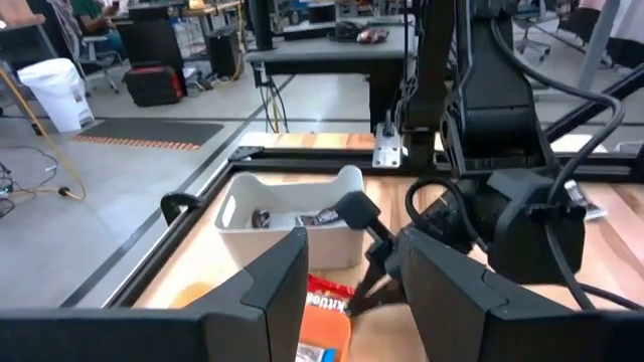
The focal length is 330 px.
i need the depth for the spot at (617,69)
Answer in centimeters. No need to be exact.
Its depth is about 288 centimeters.
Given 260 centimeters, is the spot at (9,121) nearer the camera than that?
No
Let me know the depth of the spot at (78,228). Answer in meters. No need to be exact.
1.94 meters.
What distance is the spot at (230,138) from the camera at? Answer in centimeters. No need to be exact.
278 centimeters from the camera.
